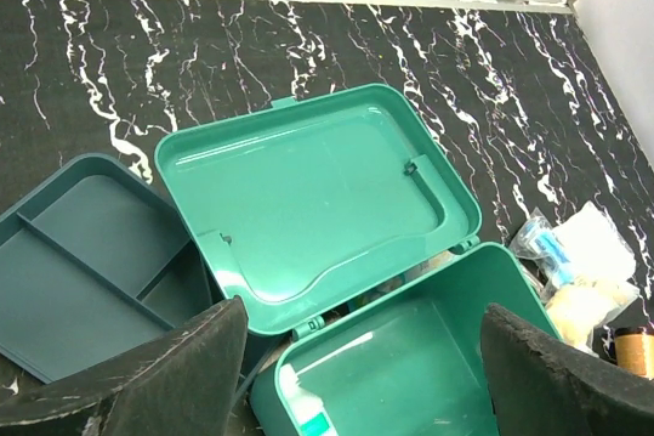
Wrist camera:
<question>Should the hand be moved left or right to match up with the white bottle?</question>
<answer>Left.</answer>
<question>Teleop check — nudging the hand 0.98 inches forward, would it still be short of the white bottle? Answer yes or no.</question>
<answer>Yes.</answer>
